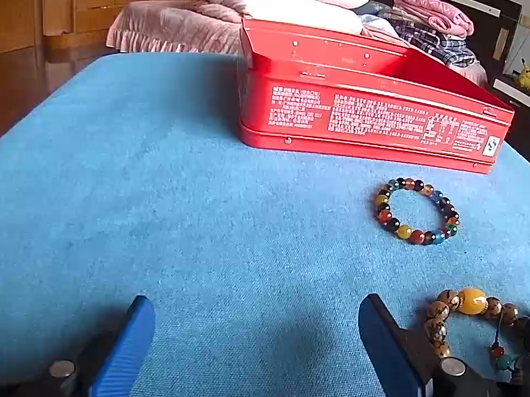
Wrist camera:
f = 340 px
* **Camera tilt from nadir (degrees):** 54
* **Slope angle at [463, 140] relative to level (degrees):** 89
